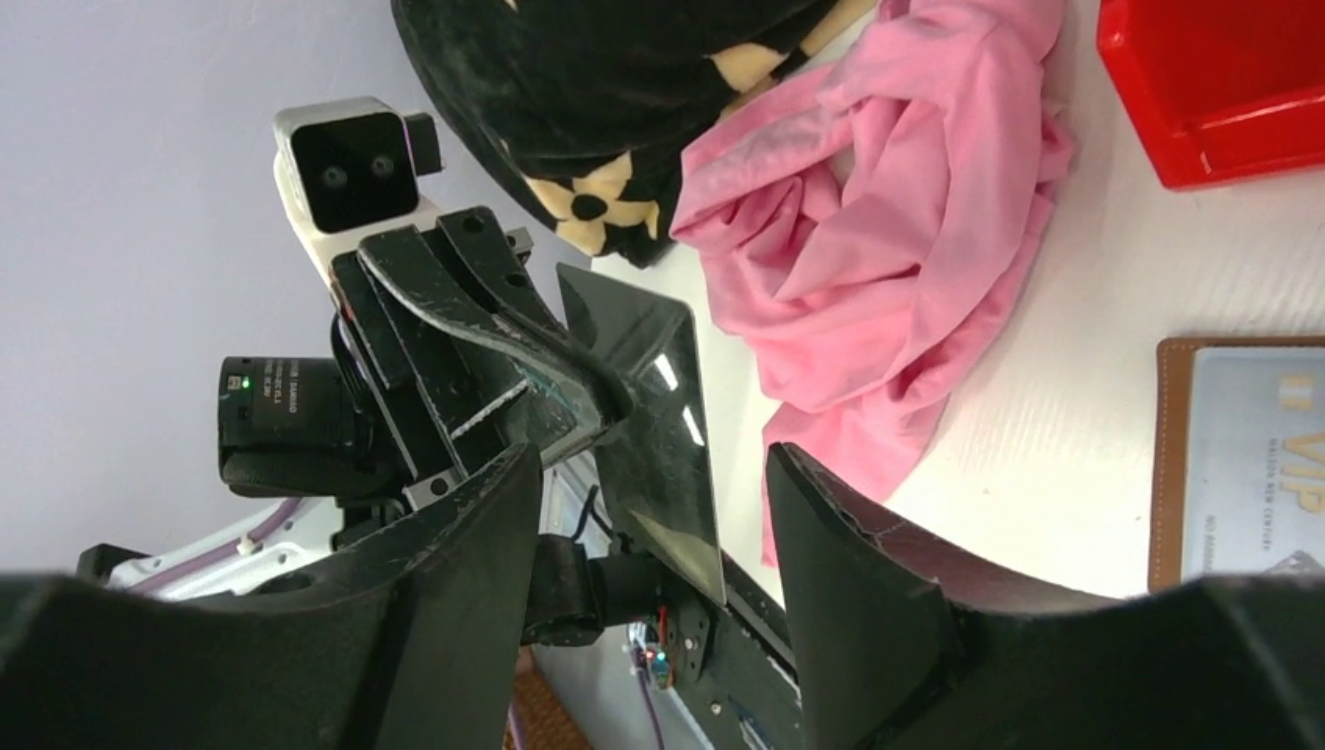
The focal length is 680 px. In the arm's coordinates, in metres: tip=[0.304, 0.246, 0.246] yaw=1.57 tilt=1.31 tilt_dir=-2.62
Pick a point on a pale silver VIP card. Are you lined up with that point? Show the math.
Pale silver VIP card: pixel (1253, 516)
Spot straight below the gripper: (1179, 447)
Offset right in the picture ≈ 0.022 m
Offset up in the picture ≈ -0.023 m
Picture right, in the arm's axes = (cos(yaw), sin(yaw)) = (cos(1.57), sin(1.57)) = (0.001, 1.000)
Picture up, in the arm's axes = (-sin(yaw), cos(yaw)) = (-1.000, 0.001)
Move = offset right * picture right + offset up * picture up = 0.022 * (0.001, 1.000) + (-0.023) * (-1.000, 0.001) = (0.023, 0.022) m
Goal = tip + move = (0.304, 0.246) + (0.023, 0.022) = (0.327, 0.268) m
Length of the move = sqrt(0.023^2 + 0.022^2) = 0.032 m
Lined up (within 0.02 m)? 0.032 >= 0.02, so no
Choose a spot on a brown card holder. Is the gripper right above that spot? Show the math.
Brown card holder: pixel (1175, 352)
Spot straight below the gripper: (1179, 447)
Offset right in the picture ≈ 0.001 m
Offset up in the picture ≈ 0.037 m
Picture right, in the arm's axes = (cos(yaw), sin(yaw)) = (cos(1.57), sin(1.57)) = (0.001, 1.000)
Picture up, in the arm's axes = (-sin(yaw), cos(yaw)) = (-1.000, 0.001)
Move = offset right * picture right + offset up * picture up = 0.001 * (0.001, 1.000) + 0.037 * (-1.000, 0.001) = (-0.037, 0.001) m
Goal = tip + move = (0.304, 0.246) + (-0.037, 0.001) = (0.267, 0.247) m
Length of the move = sqrt((-0.037)^2 + 0.001^2) = 0.037 m
Lined up (within 0.02 m)? 0.037 >= 0.02, so no
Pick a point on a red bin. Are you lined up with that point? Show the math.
Red bin: pixel (1211, 61)
Spot straight below the gripper: (1179, 447)
Offset right in the picture ≈ 0.036 m
Offset up in the picture ≈ 0.126 m
Picture right, in the arm's axes = (cos(yaw), sin(yaw)) = (cos(1.57), sin(1.57)) = (0.001, 1.000)
Picture up, in the arm's axes = (-sin(yaw), cos(yaw)) = (-1.000, 0.001)
Move = offset right * picture right + offset up * picture up = 0.036 * (0.001, 1.000) + 0.126 * (-1.000, 0.001) = (-0.126, 0.036) m
Goal = tip + move = (0.304, 0.246) + (-0.126, 0.036) = (0.178, 0.282) m
Length of the move = sqrt((-0.126)^2 + 0.036^2) = 0.131 m
Lined up (within 0.02 m)? 0.131 >= 0.02, so no
